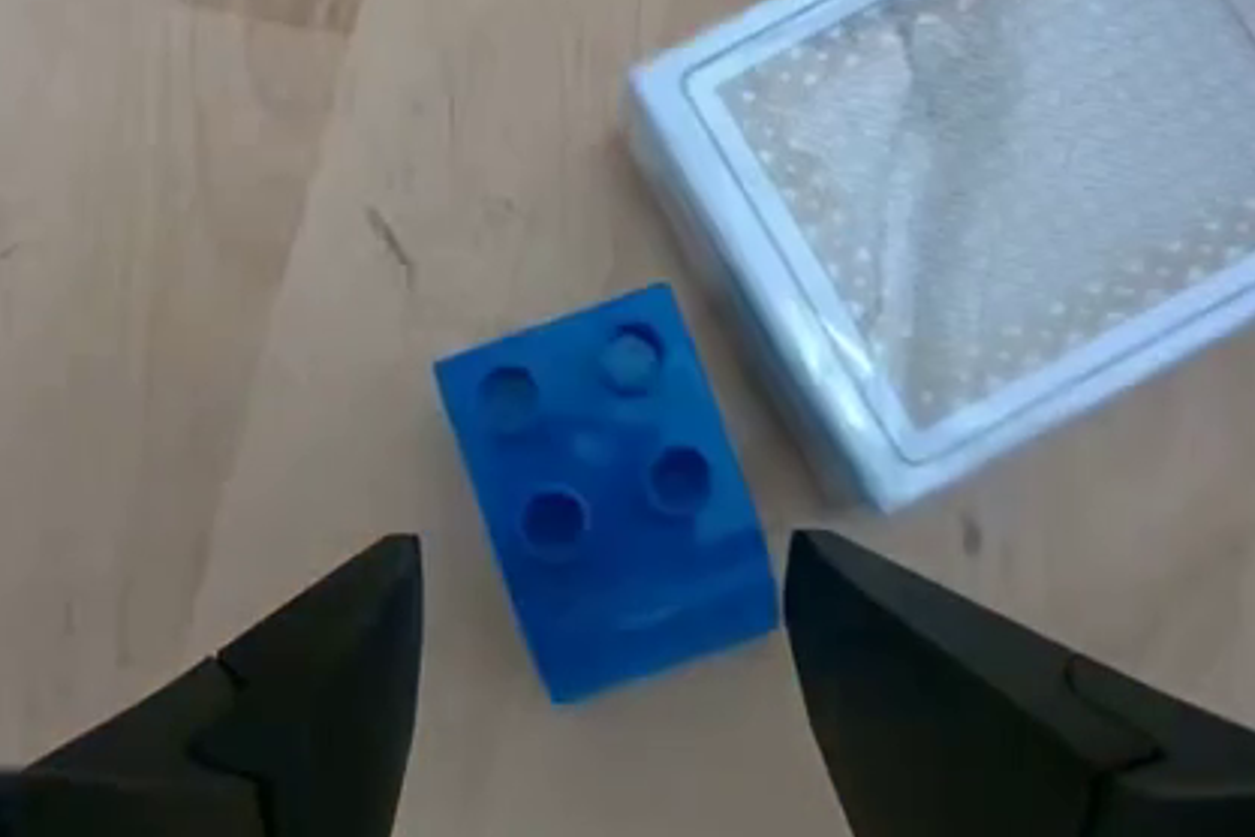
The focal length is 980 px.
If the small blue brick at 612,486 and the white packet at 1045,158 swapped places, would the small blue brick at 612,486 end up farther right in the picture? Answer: Yes
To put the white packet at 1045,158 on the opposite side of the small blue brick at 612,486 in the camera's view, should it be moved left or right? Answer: Left
